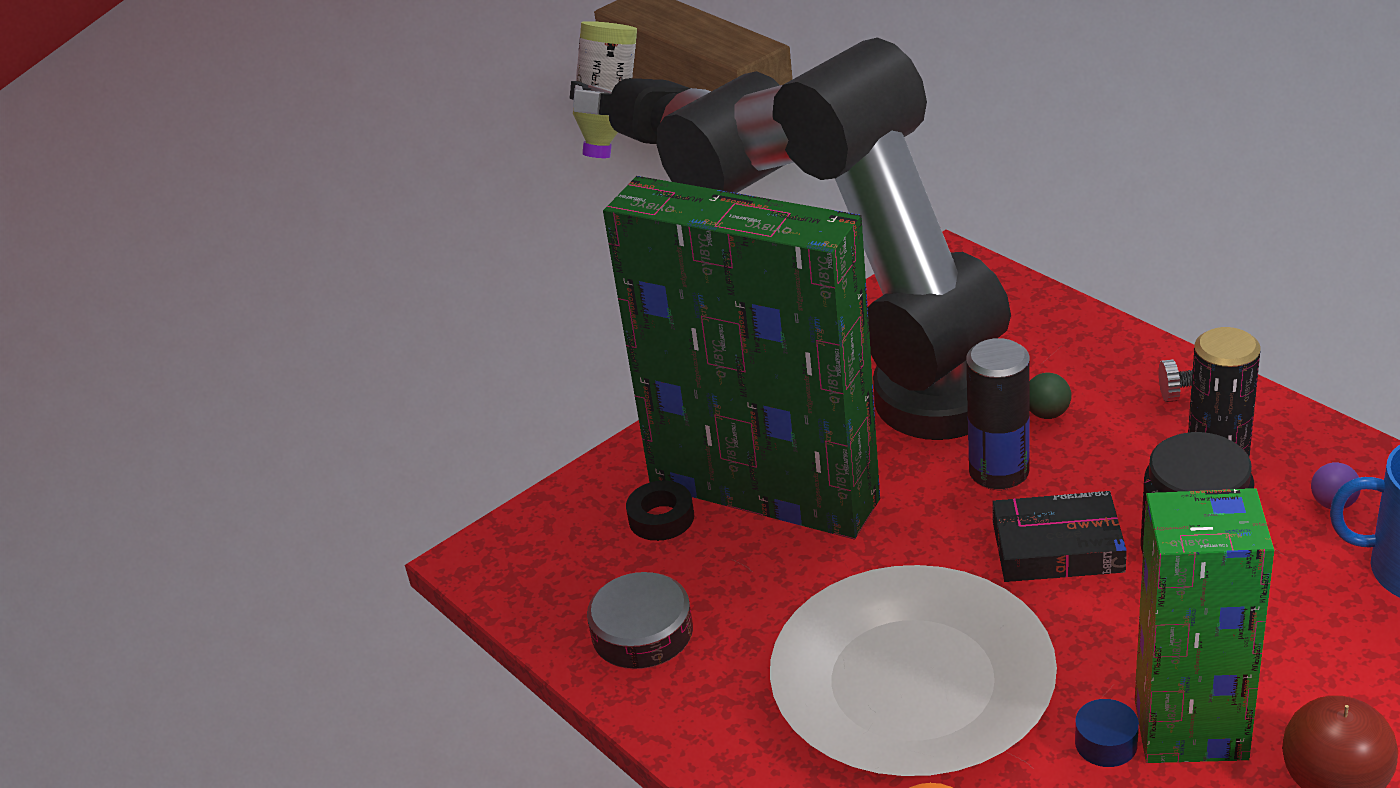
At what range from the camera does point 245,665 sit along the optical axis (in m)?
2.432

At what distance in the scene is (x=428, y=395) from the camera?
288.0cm

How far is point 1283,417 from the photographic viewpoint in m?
1.590

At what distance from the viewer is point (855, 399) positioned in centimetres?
145.5

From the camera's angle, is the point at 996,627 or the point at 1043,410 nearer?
the point at 996,627

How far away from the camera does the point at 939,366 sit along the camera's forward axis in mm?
1555

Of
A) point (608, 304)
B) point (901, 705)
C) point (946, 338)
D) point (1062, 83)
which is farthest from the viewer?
point (1062, 83)

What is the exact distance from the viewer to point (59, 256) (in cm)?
336.7

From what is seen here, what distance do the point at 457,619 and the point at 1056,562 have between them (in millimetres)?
514

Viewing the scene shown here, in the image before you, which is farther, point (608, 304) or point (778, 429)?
point (608, 304)

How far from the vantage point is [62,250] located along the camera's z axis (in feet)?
11.100

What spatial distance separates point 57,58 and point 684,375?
10.069 ft

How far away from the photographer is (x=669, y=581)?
1.460 meters

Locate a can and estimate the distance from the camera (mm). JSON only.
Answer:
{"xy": [998, 413], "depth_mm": 1497}

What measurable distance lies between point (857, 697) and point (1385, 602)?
0.429 metres

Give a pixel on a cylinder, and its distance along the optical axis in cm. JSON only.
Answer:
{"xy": [1106, 732], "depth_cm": 129.7}

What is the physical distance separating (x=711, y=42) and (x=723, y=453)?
185.1 cm

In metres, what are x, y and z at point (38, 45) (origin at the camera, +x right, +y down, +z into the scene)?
(-1.531, -0.807, 4.067)

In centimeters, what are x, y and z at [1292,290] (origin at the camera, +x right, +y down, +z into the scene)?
(95.8, -16.7, 284.0)
